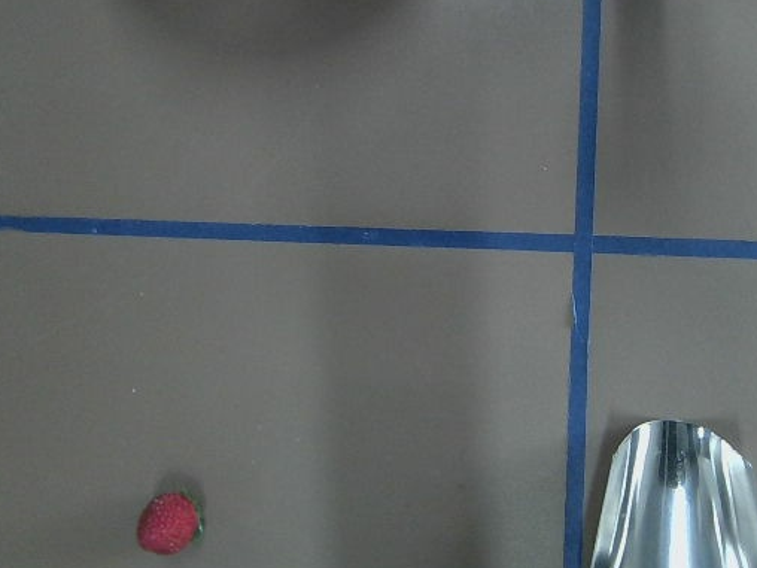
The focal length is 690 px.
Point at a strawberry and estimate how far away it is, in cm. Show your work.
Position in the image: (170, 524)
Opposite edges: (139, 523), (201, 523)
Size in the image = 201 - 139 = 62 px
Real size: about 3.3 cm
Depth = focal length * real size / size in the image = 690 * 3.3 / 62 = 36.7 cm
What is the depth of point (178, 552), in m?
0.400
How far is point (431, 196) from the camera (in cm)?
39.2
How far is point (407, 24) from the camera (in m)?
0.396
